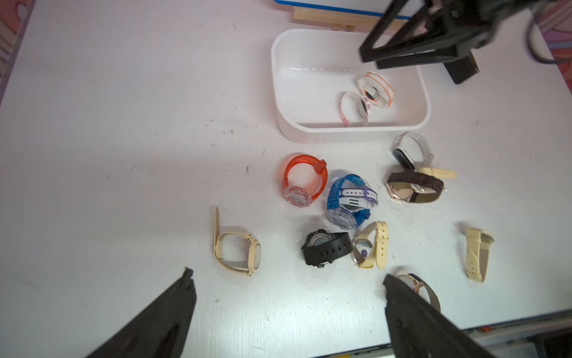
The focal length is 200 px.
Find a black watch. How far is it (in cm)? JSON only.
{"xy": [324, 246], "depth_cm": 23.6}
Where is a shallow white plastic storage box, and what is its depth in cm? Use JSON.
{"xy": [318, 67], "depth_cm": 36.7}
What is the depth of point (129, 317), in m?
0.232
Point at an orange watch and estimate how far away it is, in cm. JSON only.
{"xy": [295, 194], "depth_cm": 27.1}
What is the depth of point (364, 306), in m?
0.279
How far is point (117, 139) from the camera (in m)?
0.280
